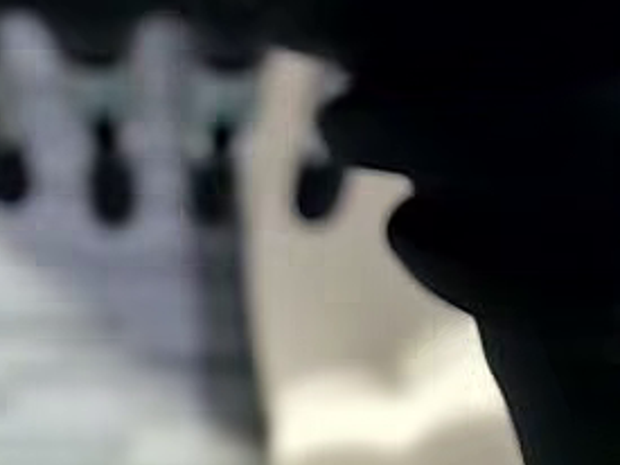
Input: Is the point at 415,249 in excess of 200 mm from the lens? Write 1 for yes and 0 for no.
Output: 0
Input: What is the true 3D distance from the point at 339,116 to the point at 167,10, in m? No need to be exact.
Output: ~0.05 m
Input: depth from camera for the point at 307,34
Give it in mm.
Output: 71 mm.
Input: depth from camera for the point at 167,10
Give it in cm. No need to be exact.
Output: The depth is 11 cm.
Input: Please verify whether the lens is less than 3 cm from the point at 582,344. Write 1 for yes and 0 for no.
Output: 0
